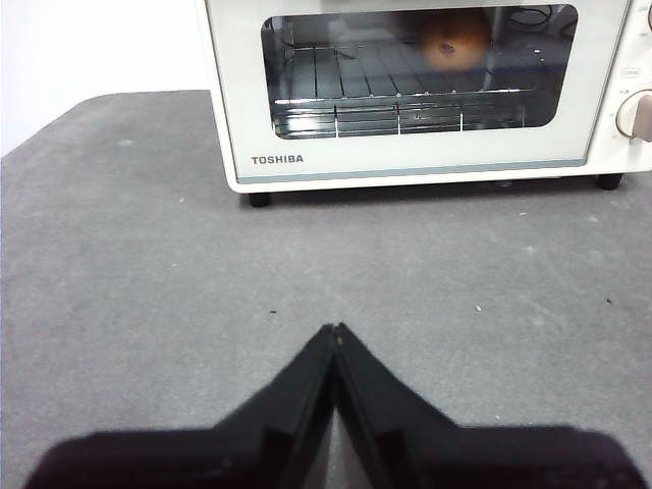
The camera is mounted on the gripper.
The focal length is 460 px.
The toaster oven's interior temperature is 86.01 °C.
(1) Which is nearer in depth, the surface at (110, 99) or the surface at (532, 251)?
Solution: The surface at (532, 251).
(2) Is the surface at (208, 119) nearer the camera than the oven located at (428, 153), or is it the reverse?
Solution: The oven located at (428, 153).
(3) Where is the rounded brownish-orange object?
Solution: It is inside the toaster oven, behind the door window.
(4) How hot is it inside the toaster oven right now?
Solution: 86.01 °C
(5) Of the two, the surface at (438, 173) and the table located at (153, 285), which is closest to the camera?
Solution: The table located at (153, 285).
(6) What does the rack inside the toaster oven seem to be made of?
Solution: The rack seems to be made of metal wire.
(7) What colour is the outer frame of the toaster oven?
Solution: white
